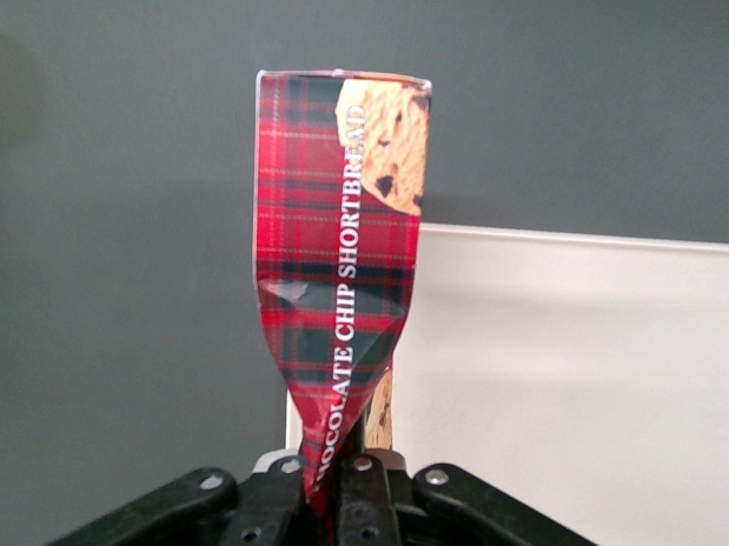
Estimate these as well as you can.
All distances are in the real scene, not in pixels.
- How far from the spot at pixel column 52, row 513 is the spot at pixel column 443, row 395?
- Around 33.0 cm.
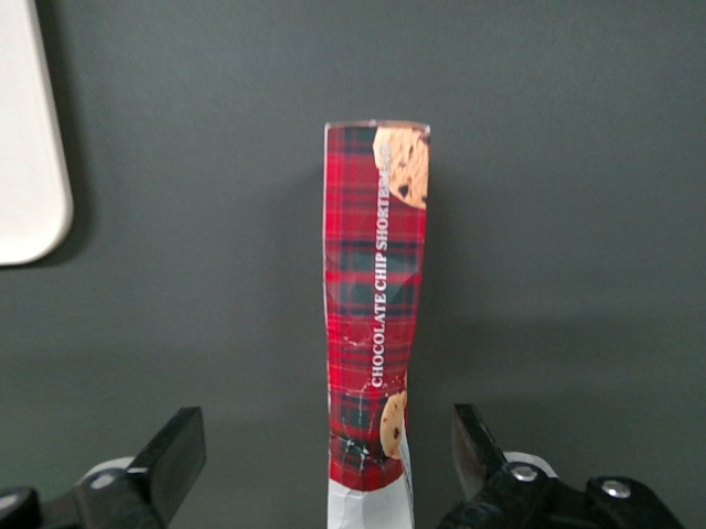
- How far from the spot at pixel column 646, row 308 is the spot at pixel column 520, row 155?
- Around 12.1 cm.
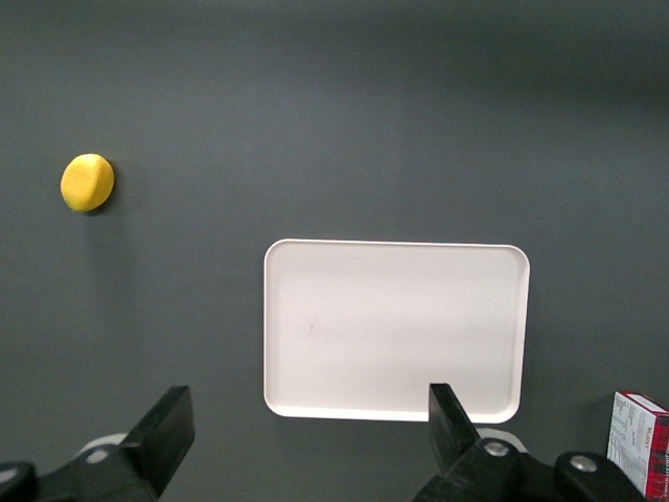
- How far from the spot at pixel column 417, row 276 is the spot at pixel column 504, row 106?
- Around 26.8 cm.
